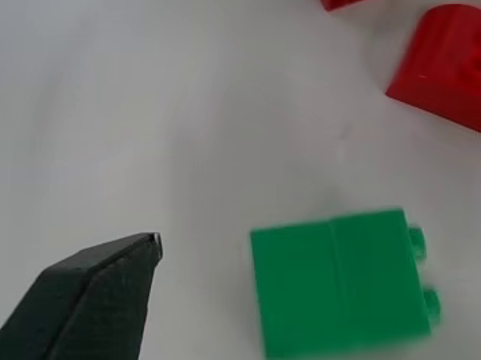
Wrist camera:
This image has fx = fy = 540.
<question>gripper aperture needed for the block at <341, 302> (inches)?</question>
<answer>Probably around 1.5 in.</answer>
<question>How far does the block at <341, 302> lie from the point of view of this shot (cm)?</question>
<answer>12.1 cm or so.</answer>
